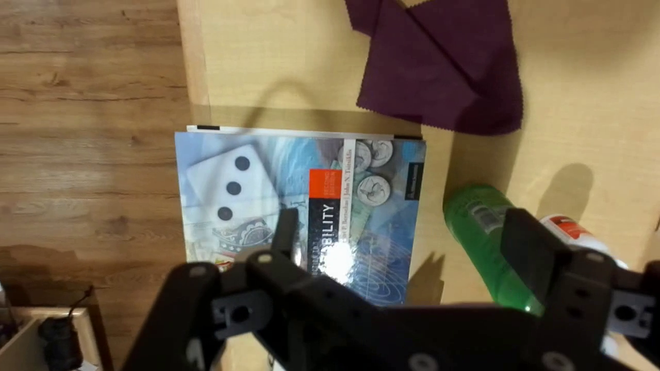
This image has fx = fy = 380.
Prompt: Less than 50 cm from the camera: is that where the orange label at [573, 229] is?
Response: Yes

Prompt: How far away from the viewer does the point at [407, 33] sit (cm)?
Response: 35 cm, roughly.

Prompt: Of the point at [298, 335] and the point at [38, 287], which sits deeper in the scene?
Response: It's the point at [38, 287].

Prompt: Is the point at [458, 213] in excess of 20 cm from the lens?
Response: Yes

Prompt: How far is the orange label at [573, 229] located from the point at [407, 33] (cm)?
Response: About 26 cm.

